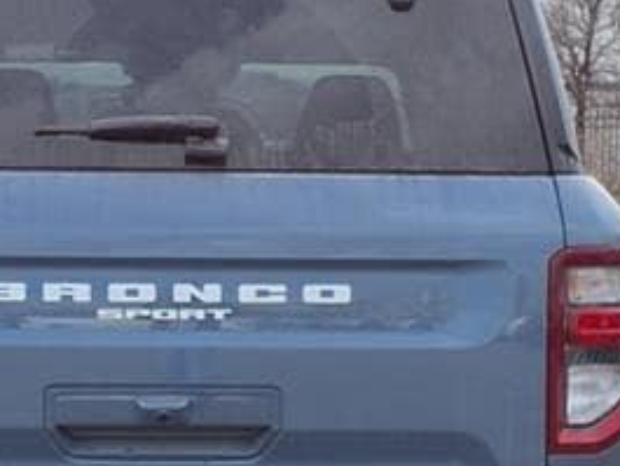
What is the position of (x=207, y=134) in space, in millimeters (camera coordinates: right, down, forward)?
(-203, -193, 3568)

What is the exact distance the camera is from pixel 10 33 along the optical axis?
12.0ft

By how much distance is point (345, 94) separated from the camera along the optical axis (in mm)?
3676

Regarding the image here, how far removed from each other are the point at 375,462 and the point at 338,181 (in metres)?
0.55

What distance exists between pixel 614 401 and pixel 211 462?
781 millimetres

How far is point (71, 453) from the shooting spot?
134 inches

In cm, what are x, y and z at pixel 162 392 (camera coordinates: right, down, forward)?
(-28, 30, 339)

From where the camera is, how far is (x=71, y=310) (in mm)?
3388

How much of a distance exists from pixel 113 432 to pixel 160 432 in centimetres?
9

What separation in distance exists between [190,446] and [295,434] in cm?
20

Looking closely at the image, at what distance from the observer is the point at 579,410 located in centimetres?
349

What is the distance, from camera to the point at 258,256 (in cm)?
341

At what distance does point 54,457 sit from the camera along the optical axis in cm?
339

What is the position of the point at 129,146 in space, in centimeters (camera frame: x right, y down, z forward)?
(-35, -17, 354)

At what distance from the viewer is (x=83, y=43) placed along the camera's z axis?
369 cm

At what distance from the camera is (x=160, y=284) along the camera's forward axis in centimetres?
340

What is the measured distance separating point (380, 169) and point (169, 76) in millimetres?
474

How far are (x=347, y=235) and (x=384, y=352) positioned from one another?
23cm
